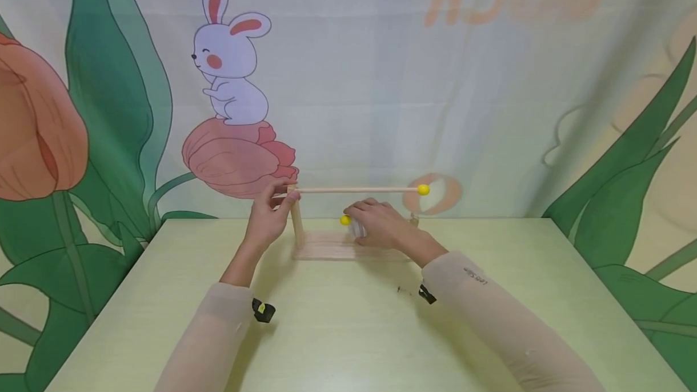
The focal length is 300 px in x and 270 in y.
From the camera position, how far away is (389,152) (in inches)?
25.01

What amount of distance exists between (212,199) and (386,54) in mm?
694

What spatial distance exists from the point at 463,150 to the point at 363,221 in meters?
0.287

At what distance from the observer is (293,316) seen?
557 mm

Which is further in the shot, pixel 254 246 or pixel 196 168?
pixel 196 168

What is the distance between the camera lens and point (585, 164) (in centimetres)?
64.3

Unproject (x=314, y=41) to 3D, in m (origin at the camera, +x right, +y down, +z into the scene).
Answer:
(-0.054, -0.273, 0.471)

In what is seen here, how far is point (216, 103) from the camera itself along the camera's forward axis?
1.784ft

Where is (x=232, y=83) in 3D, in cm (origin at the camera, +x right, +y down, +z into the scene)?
(-20.3, -21.9, 51.7)

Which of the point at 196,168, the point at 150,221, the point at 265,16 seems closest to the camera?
the point at 265,16

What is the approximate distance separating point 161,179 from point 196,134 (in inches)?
7.03

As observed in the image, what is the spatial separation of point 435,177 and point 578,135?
298 millimetres

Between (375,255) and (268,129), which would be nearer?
(268,129)

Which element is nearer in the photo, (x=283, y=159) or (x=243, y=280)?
(x=243, y=280)

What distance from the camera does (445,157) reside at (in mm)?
652

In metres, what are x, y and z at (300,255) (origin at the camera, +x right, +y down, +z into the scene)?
(-0.109, 0.148, 0.667)

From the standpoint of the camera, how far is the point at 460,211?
771 millimetres

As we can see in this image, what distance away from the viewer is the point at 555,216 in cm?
75.1

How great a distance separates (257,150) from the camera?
0.622 meters

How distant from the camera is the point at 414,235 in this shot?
1.630 ft

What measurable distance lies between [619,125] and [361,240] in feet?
1.807

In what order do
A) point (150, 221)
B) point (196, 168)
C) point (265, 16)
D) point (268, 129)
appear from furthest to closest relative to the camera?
point (150, 221) → point (196, 168) → point (268, 129) → point (265, 16)

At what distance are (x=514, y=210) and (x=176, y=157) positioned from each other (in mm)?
818
